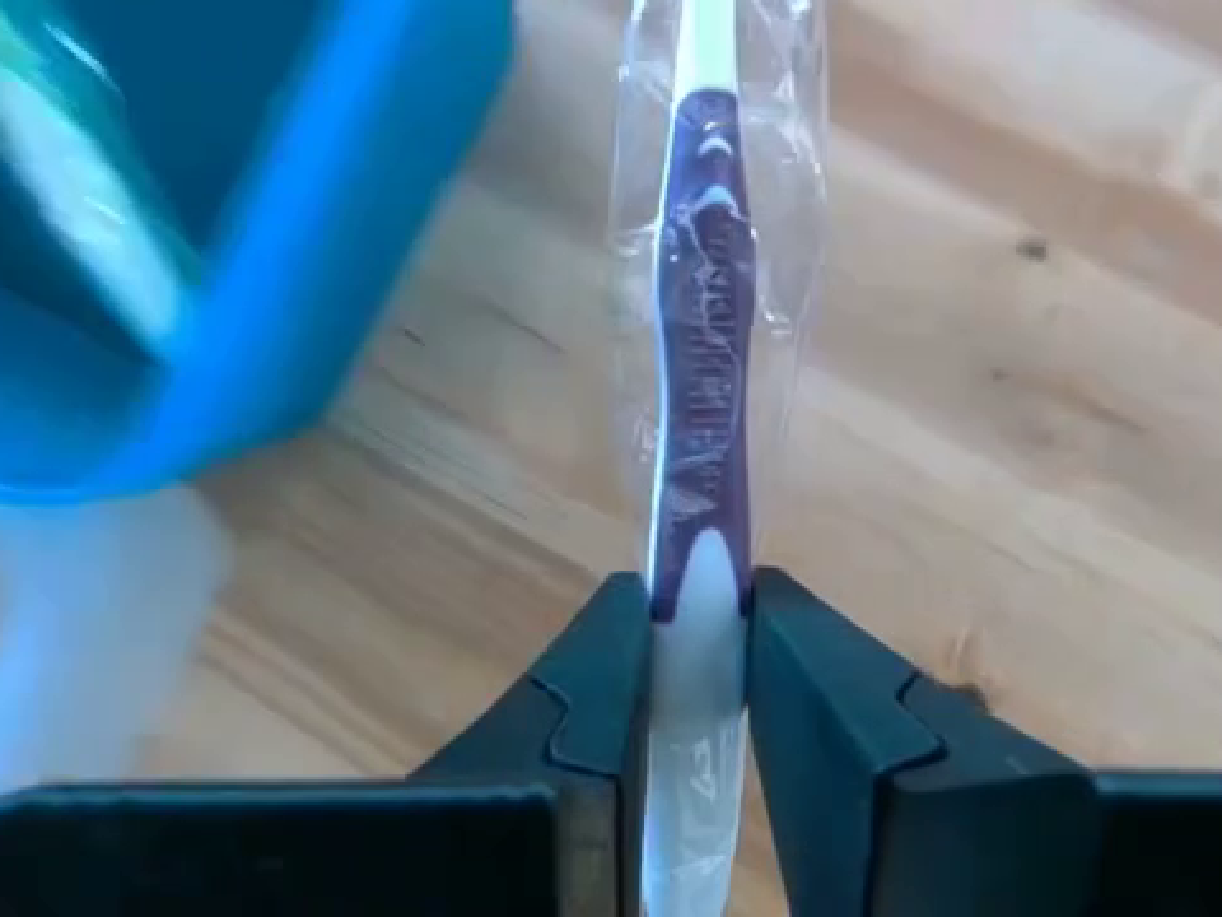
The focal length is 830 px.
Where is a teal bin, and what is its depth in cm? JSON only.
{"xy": [306, 103], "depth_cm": 10.9}
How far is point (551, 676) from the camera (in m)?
0.074
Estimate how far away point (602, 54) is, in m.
0.172
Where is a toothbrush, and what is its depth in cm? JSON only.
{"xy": [706, 238], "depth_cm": 9.7}
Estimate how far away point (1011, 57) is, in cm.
16.6
